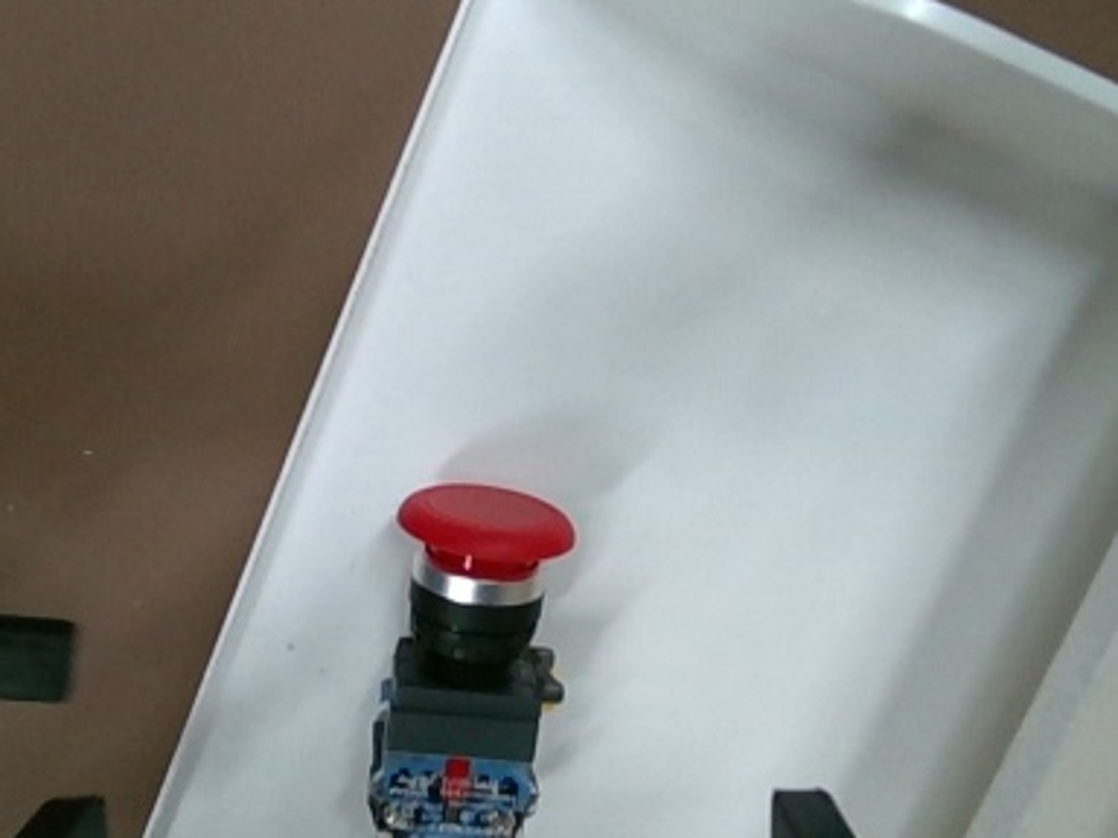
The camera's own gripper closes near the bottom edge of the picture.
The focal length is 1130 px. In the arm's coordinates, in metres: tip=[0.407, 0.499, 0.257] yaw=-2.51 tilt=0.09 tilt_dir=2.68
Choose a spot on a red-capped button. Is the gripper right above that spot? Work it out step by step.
Red-capped button: pixel (484, 531)
Spot straight below the gripper: (443, 613)
Gap right in the image ~ 0.009 m
Gap up in the image ~ 0.019 m
Image right, in the arm's axes = (cos(yaw), sin(yaw)) = (cos(-2.51), sin(-2.51)) = (-0.807, -0.590)
Image up, in the arm's axes = (-sin(yaw), cos(yaw)) = (0.590, -0.807)
Move = gap right * image right + gap up * image up = 0.009 * (-0.807, -0.590) + 0.019 * (0.590, -0.807) = (0.004, -0.021) m
New position = tip + move = (0.407, 0.499) + (0.004, -0.021) = (0.411, 0.478) m
Length of the move = sqrt(0.004**2 + (-0.021)**2) = 0.021 m
Lined up (within 0.02 m)? 0.021 >= 0.02, so no
